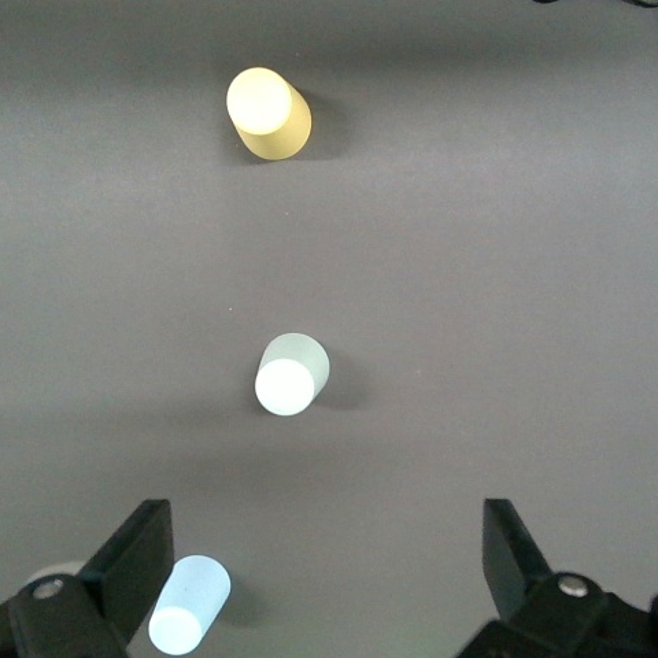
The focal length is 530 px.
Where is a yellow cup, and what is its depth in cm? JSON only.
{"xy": [270, 114], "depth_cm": 46.2}
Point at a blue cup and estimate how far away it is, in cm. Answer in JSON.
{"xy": [189, 605], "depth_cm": 56.2}
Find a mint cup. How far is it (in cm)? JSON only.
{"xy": [291, 373], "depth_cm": 50.2}
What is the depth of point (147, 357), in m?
0.592
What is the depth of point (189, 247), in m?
0.570
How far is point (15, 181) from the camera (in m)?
0.562
